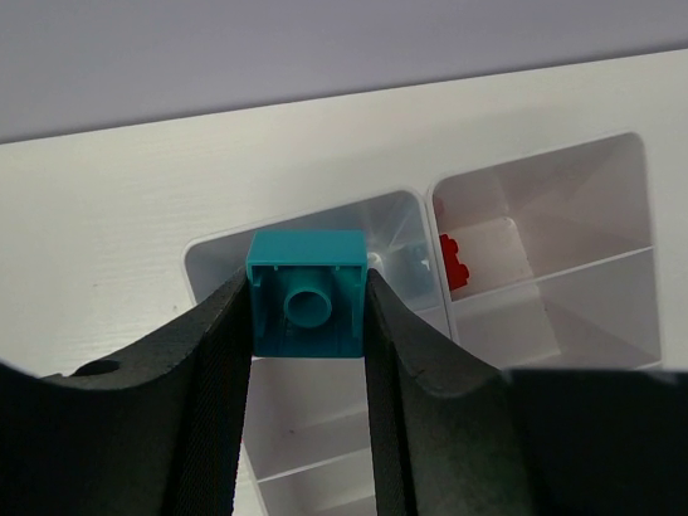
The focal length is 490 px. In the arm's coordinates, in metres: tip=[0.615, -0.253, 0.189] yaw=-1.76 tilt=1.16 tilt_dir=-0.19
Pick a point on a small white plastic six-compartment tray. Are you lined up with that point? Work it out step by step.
Small white plastic six-compartment tray: pixel (550, 227)
Going straight down, the gripper lands at: (309, 275)
Error right in the image ≈ 0.135 m
Error up in the image ≈ 0.050 m
Image right, in the arm's axes = (cos(yaw), sin(yaw)) = (cos(-1.76), sin(-1.76)) = (-0.188, -0.982)
Image up, in the arm's axes = (-sin(yaw), cos(yaw)) = (0.982, -0.188)
Move = error right * image right + error up * image up = 0.135 * (-0.188, -0.982) + 0.050 * (0.982, -0.188) = (0.024, -0.142) m
New position = tip + move = (0.615, -0.253) + (0.024, -0.142) = (0.639, -0.395) m
Distance to move = sqrt(0.024^2 + (-0.142)^2) = 0.144 m
Lined up (within 0.02 m)? 0.144 >= 0.02, so no
